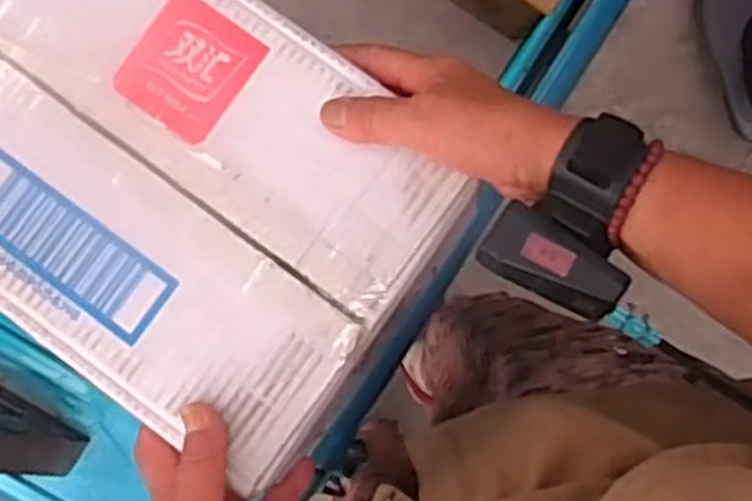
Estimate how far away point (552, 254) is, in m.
0.424
